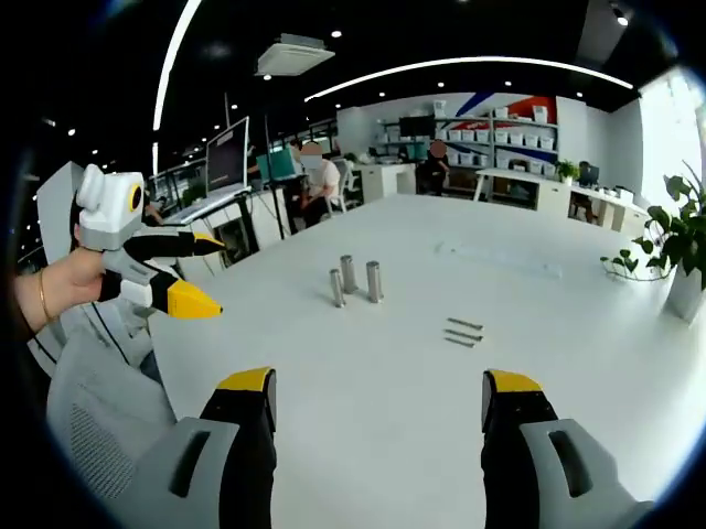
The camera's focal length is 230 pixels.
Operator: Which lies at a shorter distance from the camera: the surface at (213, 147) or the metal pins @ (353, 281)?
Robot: the metal pins @ (353, 281)
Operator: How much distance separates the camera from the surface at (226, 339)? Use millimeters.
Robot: 309 mm
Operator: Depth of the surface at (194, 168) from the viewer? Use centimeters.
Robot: 342.6 cm
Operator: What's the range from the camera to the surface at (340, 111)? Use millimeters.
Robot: 5097 mm
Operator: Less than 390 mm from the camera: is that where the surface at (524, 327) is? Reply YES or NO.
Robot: YES
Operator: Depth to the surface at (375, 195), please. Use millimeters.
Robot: 3598 mm
